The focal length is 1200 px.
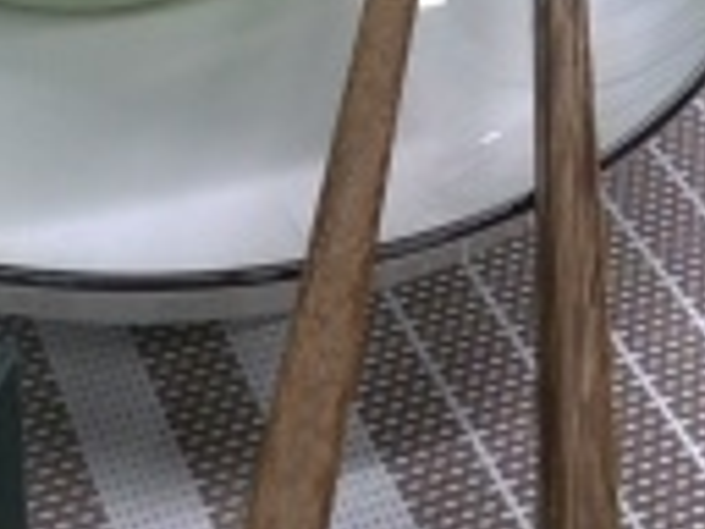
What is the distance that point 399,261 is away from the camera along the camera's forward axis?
12.9 centimetres

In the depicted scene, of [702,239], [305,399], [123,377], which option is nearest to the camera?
[305,399]

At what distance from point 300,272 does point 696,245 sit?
0.079 meters

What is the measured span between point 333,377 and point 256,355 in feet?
0.159

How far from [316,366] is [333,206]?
0.021 meters

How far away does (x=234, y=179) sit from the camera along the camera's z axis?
0.164 metres

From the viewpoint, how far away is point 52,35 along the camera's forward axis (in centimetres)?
17.8

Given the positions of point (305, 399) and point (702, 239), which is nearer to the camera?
point (305, 399)

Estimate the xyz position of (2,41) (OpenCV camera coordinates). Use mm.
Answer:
(-52, -33, 177)

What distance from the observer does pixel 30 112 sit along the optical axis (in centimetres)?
16.8

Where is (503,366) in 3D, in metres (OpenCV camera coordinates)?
(0.020, 0.014, 0.158)

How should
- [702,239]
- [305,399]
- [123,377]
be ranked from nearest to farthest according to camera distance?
1. [305,399]
2. [123,377]
3. [702,239]

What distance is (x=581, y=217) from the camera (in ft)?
0.400

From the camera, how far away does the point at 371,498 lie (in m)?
0.143

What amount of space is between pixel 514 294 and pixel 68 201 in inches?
2.44

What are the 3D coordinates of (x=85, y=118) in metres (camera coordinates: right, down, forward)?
(-0.038, -0.020, 0.169)

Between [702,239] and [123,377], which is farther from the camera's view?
[702,239]

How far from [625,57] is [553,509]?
9.2 cm

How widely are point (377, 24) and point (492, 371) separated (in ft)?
0.156

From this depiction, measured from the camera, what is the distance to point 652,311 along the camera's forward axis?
6.59 inches

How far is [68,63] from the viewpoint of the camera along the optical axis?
17.6 centimetres

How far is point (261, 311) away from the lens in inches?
5.13
